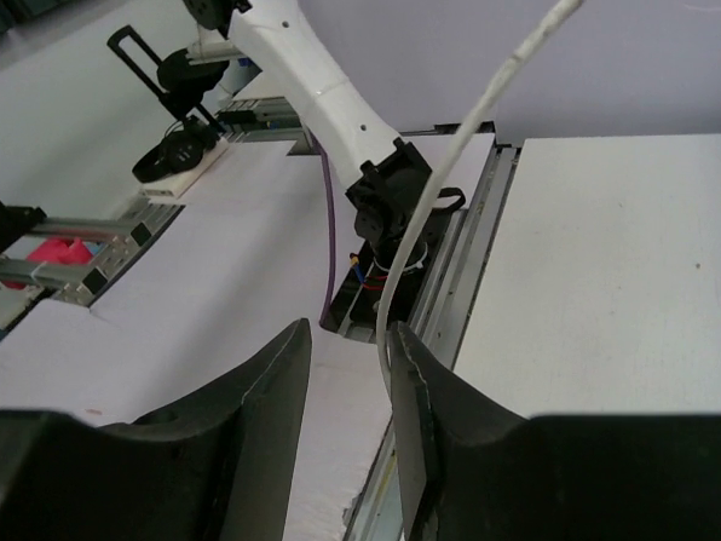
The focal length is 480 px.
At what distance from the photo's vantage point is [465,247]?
22.89 inches

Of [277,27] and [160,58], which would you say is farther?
[160,58]

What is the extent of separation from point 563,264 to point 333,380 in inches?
10.96

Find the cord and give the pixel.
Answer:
(455,145)

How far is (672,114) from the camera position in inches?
25.13

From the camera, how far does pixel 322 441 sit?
1.433 ft

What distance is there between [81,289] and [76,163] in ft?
5.91

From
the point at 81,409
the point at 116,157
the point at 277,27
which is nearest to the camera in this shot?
the point at 277,27

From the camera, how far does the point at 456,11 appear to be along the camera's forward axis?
65.2 centimetres

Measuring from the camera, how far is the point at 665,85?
61.7 cm

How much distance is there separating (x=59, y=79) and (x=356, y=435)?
2333 mm

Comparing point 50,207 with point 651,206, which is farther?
point 50,207

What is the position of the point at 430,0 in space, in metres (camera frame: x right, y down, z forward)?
(0.096, -0.373, 0.654)

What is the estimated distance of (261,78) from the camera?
1.10m

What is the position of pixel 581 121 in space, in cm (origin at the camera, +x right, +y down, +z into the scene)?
(32.7, -22.0, 69.4)

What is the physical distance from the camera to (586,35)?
613mm

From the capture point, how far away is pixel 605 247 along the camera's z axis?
1.692 feet

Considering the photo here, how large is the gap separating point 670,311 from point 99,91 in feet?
8.29
